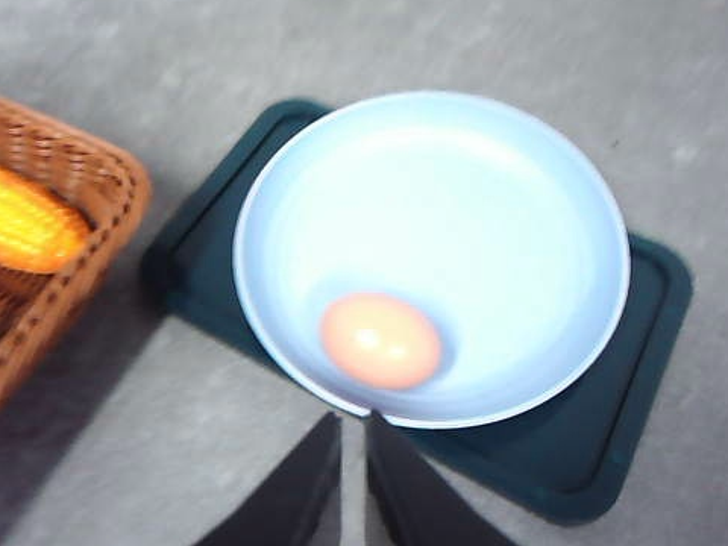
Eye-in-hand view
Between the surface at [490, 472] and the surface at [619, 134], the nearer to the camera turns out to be the surface at [490, 472].
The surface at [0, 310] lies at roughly 13.6 inches from the camera.
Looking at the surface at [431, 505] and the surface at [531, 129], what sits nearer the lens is the surface at [431, 505].
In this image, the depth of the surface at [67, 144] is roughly 13.4 inches.
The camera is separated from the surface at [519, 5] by 19.2 inches.
